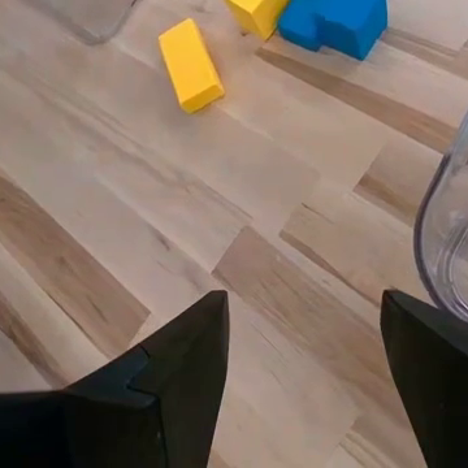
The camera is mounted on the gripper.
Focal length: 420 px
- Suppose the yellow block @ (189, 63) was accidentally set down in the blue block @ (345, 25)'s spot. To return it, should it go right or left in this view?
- left
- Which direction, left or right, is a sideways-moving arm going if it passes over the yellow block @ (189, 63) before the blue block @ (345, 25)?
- right
